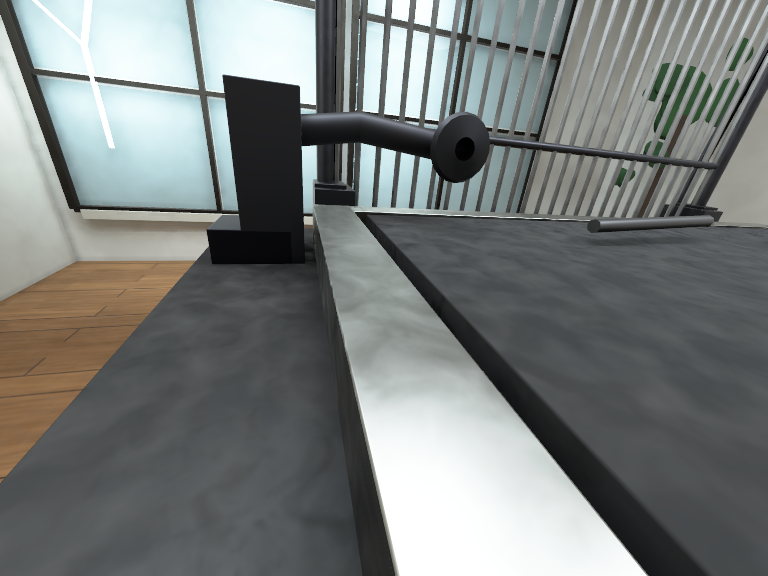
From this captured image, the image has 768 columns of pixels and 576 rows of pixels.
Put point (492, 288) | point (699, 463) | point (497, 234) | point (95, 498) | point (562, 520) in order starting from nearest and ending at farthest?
1. point (562, 520)
2. point (699, 463)
3. point (95, 498)
4. point (492, 288)
5. point (497, 234)

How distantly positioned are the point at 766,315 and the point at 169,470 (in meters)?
0.535

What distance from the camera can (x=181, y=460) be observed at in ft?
0.635

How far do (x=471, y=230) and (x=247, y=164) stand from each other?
0.382m

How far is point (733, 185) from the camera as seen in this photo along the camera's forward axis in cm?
238.7

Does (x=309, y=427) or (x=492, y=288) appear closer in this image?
(x=309, y=427)

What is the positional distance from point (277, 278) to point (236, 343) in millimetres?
172

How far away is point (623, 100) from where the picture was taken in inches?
120.93

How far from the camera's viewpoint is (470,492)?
112mm

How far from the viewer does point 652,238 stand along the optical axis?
2.001 ft

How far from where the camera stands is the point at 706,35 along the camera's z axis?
99.06 inches

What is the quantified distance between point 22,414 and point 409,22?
1892 millimetres

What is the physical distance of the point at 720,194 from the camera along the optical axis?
2.463m

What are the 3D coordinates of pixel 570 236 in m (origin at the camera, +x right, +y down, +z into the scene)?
(0.353, -0.097, 0.558)

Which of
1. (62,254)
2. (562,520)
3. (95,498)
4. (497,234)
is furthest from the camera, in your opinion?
(62,254)

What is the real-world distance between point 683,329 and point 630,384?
12.9 centimetres

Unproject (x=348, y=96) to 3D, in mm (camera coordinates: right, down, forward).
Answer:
(-294, -1588, 2444)

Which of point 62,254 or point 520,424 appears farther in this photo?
point 62,254

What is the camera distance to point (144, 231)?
97.98 inches

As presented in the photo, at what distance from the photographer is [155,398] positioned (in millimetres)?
236

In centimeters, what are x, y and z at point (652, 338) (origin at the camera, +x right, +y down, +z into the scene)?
(21.1, 4.0, 23.2)

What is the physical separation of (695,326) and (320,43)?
79.7cm

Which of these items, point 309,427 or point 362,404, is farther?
point 309,427
